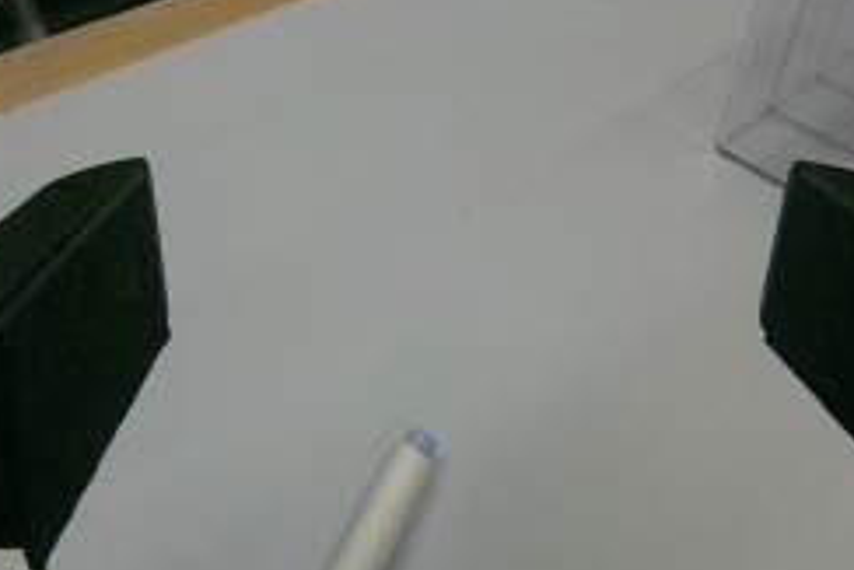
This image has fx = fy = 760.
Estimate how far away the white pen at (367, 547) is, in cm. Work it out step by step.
Actual size: about 1.7 cm
Endpoints: (345, 536), (398, 562)
Size in pixels = sqrt((398 - 345)^2 + (562 - 536)^2) = 59 px
Distance = focal length * actual size / size in pixels = 760 * 1.7 / 59 = 21.9 cm
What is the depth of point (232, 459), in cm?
23.8
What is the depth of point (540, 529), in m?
0.216
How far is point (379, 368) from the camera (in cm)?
26.1
